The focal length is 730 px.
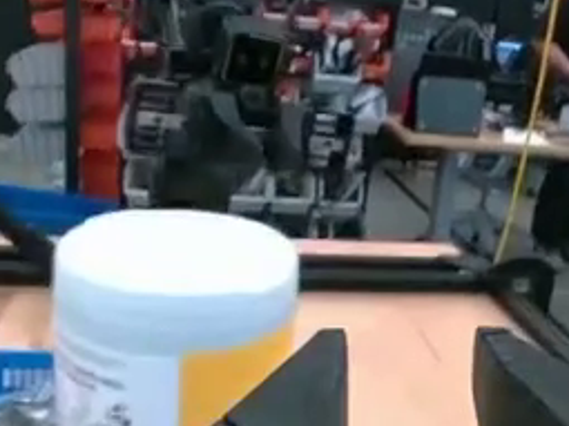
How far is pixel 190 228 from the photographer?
347mm

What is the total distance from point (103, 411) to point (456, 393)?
415 millimetres

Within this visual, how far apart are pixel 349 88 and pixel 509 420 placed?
232.9 centimetres

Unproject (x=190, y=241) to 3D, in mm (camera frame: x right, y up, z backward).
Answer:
(-41, -13, -325)

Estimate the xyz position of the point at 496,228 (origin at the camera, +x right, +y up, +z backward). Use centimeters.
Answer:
(112.3, -8.3, -372.8)

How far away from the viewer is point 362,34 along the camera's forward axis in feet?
7.79

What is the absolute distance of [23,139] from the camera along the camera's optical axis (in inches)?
114.77

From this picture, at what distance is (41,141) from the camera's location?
289.3 cm

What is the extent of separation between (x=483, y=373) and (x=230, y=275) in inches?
7.89

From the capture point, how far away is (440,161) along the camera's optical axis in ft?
8.81

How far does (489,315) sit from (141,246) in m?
0.58

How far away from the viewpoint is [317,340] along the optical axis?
100 millimetres

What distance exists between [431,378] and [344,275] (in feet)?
0.71

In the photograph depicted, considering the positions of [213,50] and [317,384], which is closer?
[317,384]

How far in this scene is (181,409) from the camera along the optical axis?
11.34 inches

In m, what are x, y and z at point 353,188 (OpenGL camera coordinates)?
(0.247, 0.084, -2.514)

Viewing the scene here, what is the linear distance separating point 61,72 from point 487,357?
283.5 centimetres

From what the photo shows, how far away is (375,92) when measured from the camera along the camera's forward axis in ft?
7.97

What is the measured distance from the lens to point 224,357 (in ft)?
0.94
